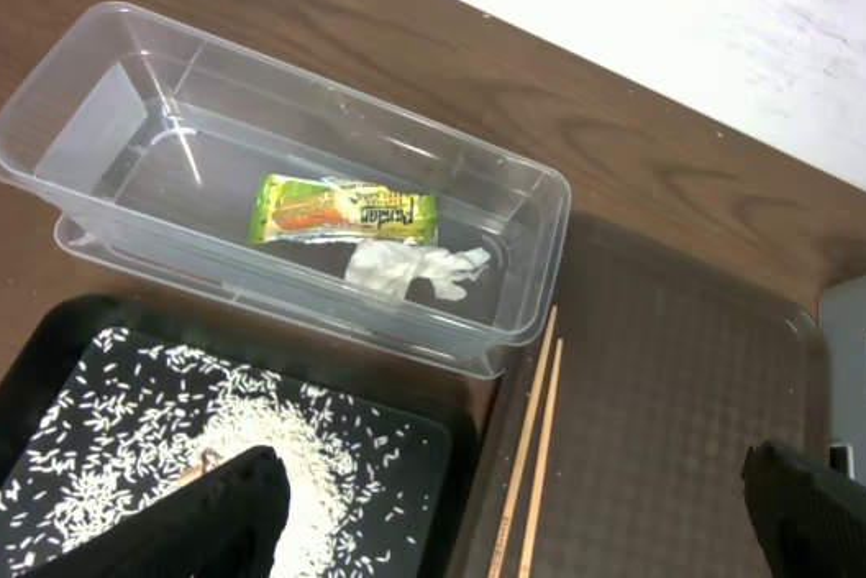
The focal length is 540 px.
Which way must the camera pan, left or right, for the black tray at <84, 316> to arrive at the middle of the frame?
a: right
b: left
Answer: b: left
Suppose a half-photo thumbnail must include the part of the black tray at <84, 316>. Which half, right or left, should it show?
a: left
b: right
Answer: a: left
